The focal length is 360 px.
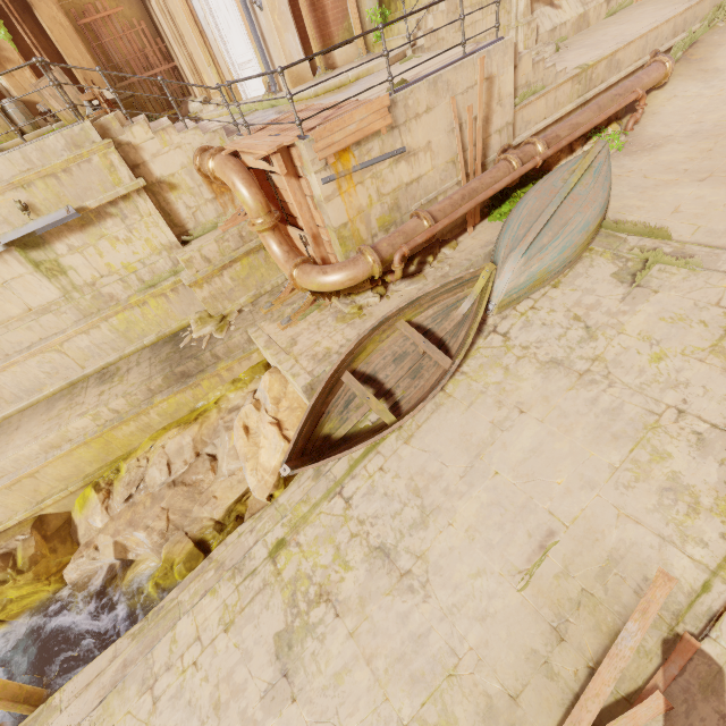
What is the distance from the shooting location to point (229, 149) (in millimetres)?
7465

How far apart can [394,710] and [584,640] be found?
2.55 meters

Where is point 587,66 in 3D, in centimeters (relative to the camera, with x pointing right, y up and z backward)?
(577, 764, -934)

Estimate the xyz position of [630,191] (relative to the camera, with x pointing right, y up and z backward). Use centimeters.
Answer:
(610, 392, -829)

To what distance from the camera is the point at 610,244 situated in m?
7.51

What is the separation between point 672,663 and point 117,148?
39.8ft

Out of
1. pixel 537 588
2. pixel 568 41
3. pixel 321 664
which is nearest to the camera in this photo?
pixel 537 588

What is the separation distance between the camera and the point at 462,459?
20.2 feet

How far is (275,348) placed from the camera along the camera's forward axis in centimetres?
796

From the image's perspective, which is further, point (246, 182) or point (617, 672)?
point (246, 182)

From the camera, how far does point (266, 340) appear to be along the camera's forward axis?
8.27 m

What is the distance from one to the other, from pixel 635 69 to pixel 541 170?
4.63 meters

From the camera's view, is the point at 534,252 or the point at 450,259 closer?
the point at 534,252

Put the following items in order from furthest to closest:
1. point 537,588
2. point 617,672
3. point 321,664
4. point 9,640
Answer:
1. point 9,640
2. point 321,664
3. point 537,588
4. point 617,672

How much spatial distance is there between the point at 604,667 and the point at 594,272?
21.1 ft

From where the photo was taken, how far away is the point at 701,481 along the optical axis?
184 inches

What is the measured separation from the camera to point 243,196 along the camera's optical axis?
7.33 meters

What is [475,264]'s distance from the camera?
327 inches

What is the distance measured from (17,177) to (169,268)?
3.02m

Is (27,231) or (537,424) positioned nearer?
(537,424)

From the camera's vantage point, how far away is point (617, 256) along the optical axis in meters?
7.29

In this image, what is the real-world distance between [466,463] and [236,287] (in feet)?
23.1

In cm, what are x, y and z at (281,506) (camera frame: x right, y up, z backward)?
(-156, -276, -699)
